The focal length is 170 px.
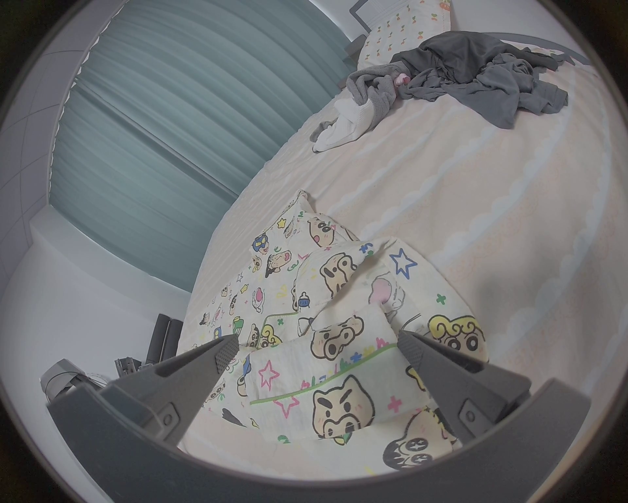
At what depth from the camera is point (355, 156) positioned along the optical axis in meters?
0.281

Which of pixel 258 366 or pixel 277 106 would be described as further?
pixel 277 106

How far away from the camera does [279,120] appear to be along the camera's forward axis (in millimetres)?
1127

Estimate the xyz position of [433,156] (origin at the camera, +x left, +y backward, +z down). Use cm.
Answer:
(-14.7, -16.3, -11.7)

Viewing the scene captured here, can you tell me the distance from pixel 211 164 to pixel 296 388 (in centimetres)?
163.0

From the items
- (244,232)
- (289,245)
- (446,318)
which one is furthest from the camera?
(244,232)

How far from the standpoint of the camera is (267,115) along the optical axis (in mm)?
1080

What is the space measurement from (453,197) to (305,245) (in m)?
0.174

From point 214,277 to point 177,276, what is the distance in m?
1.960

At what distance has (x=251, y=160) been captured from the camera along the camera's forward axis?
127.8cm

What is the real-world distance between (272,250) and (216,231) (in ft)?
3.863

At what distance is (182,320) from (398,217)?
8.518 ft

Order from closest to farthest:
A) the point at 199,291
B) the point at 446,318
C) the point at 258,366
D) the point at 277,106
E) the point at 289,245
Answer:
1. the point at 446,318
2. the point at 258,366
3. the point at 289,245
4. the point at 199,291
5. the point at 277,106

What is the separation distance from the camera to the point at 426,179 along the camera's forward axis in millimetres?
160

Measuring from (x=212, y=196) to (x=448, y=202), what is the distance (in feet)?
5.607

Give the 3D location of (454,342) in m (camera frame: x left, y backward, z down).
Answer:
(-0.091, -0.081, 0.058)

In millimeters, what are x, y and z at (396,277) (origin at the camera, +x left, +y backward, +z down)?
(-69, -132, 21)

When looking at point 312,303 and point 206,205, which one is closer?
point 312,303

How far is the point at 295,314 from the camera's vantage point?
19.3 centimetres

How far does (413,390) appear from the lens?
0.073m

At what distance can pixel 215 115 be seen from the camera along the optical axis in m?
0.976

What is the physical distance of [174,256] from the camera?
1.692m

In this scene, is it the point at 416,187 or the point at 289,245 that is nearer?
the point at 416,187
